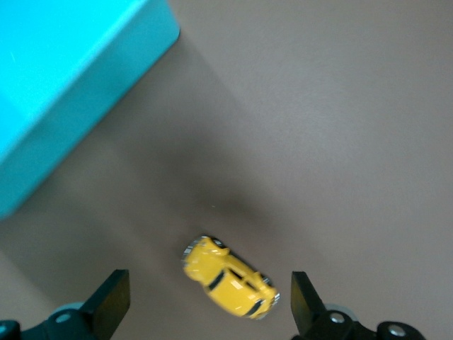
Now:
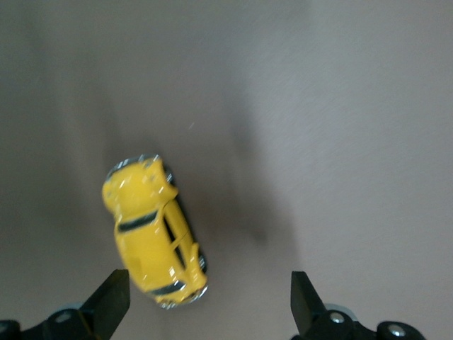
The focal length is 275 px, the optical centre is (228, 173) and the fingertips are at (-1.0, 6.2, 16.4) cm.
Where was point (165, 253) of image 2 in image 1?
[242, 288]
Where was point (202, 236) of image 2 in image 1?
[257, 264]
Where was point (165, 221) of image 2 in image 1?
[231, 270]
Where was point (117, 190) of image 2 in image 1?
[195, 266]
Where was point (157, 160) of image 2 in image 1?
[206, 238]
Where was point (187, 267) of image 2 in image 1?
[258, 289]
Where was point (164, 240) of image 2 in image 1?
[236, 282]
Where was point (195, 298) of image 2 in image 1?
[274, 304]
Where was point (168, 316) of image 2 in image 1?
[265, 324]
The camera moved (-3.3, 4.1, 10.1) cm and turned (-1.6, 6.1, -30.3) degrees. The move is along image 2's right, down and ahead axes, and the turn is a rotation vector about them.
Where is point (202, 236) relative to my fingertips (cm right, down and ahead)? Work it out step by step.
Same point in image 1: (257, 264)
Lens distortion: small
Corrected for the turn = (257, 264) rotated by (1.6, -6.1, 30.3) degrees = (181, 251)
Parallax in x = 181 - 202 = -21 px
Pixels from centre = 181 - 228 = -47 px
Depth = (focal length * move right - pixels from centre * move ahead) / parallax = (275 * (-3.3) - (-47) * 10.1) / (-21) = (-907.5 - (-474.7)) / (-21) = -432.8 / (-21) = 20.6 cm
Right of the camera = (x - centre x) * depth / focal length = (202 - 228) * 20.6 / 275 = -1.9 cm
Down from the camera = (y - centre y) * depth / focal length = (236 - 173) * 20.6 / 275 = 4.7 cm
From the fingertips = (right, down, depth) - fingertips = (-1.9, 4.7, 20.6) - (-1.0, 6.2, 16.4) = (-0.9, -1.5, 4.2) cm
Between the fingers? no
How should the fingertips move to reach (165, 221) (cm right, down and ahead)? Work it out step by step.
Same point in image 1: (231, 270)
Lens distortion: small
Corrected for the turn = (231, 270) rotated by (1.6, -6.1, 30.3) degrees = (155, 244)
Parallax in y = 244 - 221 = 23 px
Pixels from centre = 244 - 173 = 71 px
Depth = (focal length * move down - pixels from centre * move ahead) / parallax = (275 * 4.1 - 71 * 10.1) / 23 = (1127.5 - 717.1) / 23 = 410.4 / 23 = 17.8 cm
Right of the camera = (x - centre x) * depth / focal length = (165 - 228) * 17.8 / 275 = -4.1 cm
Down from the camera = (y - centre y) * depth / focal length = (221 - 173) * 17.8 / 275 = 3.1 cm
From the fingertips = (right, down, depth) - fingertips = (-4.1, 3.1, 17.8) - (-1.0, 6.2, 16.4) = (-3.1, -3.1, 1.4) cm
Between the fingers? no
